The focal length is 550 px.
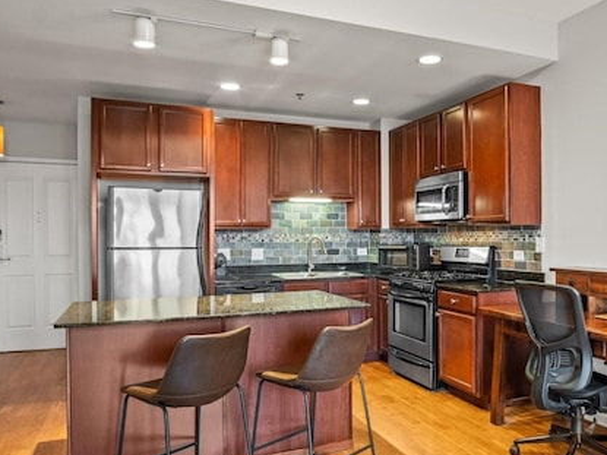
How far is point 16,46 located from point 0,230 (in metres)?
3.18

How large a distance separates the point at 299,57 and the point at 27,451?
2948mm

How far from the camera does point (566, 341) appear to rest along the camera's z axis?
269cm

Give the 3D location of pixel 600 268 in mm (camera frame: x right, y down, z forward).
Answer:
(1927, 265, 3388)

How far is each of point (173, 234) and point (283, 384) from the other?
2.51 metres

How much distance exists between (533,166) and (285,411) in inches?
98.7

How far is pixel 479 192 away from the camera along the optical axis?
4.18 meters

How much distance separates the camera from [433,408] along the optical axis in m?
3.85

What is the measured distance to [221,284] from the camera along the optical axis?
4925 mm

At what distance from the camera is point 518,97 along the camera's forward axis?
389 cm

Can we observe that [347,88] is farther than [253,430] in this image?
Yes

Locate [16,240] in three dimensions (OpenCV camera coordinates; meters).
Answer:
(-3.08, 0.15, 6.31)

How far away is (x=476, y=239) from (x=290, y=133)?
207 centimetres

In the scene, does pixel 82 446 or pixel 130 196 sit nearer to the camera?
pixel 82 446

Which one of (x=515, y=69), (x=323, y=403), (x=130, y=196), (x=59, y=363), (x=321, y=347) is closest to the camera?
(x=321, y=347)

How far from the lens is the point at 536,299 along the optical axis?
2857mm

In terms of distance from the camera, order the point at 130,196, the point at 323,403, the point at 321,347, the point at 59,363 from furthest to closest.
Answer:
1. the point at 59,363
2. the point at 130,196
3. the point at 323,403
4. the point at 321,347

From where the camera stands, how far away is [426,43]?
11.3 ft

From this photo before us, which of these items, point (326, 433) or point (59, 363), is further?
point (59, 363)

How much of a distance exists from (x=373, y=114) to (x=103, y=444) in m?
3.96

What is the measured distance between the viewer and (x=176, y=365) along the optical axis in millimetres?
2304

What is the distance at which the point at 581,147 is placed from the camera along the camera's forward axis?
11.8 feet

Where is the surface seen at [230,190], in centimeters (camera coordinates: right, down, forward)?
(-67, -34, 524)
